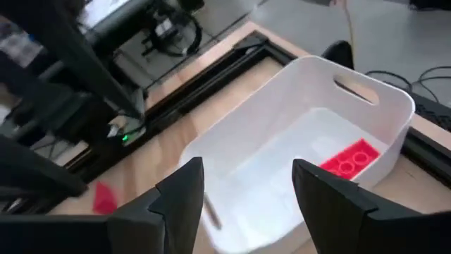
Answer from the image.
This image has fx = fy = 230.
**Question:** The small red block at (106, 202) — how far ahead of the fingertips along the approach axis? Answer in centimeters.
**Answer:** ~22 centimeters

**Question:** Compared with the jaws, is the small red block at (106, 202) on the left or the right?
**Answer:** left

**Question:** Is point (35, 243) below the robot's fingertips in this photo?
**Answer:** yes

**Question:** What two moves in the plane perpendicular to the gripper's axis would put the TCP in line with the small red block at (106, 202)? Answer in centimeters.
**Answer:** 22 centimeters to the left, 19 centimeters down

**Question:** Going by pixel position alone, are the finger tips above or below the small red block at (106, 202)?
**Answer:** above

